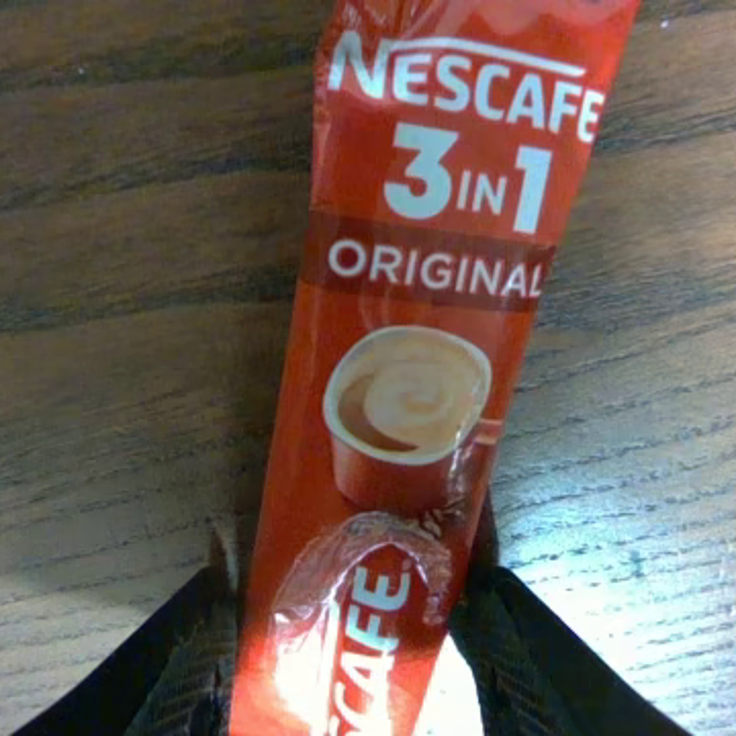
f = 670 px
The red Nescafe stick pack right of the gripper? Yes
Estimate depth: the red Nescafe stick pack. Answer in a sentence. The red Nescafe stick pack lies at roughly 2.5 inches from the camera.
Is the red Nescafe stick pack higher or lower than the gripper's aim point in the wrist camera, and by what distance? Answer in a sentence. Viewed through the wrist-mounted camera, the red Nescafe stick pack is displaced vertically from the gripper's boresight by 2.7 inches up.
